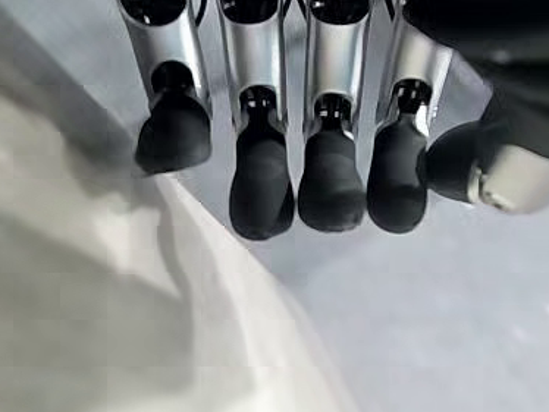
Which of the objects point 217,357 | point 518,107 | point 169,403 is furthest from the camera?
point 217,357

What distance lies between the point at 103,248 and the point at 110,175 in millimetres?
23

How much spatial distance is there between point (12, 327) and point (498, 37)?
84 mm

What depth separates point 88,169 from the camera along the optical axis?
11.2cm

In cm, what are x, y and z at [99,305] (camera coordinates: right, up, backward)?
(-3.4, -2.0, -9.5)

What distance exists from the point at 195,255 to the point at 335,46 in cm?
8.0

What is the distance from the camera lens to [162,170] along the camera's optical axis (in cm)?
13.1

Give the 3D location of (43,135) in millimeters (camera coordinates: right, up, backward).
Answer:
(-49, 15, -101)

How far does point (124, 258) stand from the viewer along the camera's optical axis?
11.1 centimetres

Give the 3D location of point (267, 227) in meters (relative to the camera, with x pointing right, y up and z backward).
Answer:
(-0.002, -0.006, -0.124)

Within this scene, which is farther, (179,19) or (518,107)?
(179,19)

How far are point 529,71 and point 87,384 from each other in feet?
0.288

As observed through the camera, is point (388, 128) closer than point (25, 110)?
No

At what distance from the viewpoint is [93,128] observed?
0.121 m

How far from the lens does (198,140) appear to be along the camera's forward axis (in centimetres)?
12.8

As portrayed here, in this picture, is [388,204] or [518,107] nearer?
[518,107]

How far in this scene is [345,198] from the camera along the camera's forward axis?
12.0 centimetres

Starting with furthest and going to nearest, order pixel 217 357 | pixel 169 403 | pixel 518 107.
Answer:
pixel 217 357 > pixel 169 403 > pixel 518 107

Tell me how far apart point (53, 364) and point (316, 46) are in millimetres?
99

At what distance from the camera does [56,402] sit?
0.229 feet

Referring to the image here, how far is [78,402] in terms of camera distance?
74 mm

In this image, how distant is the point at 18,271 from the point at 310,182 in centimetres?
7.2

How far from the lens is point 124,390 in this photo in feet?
0.301
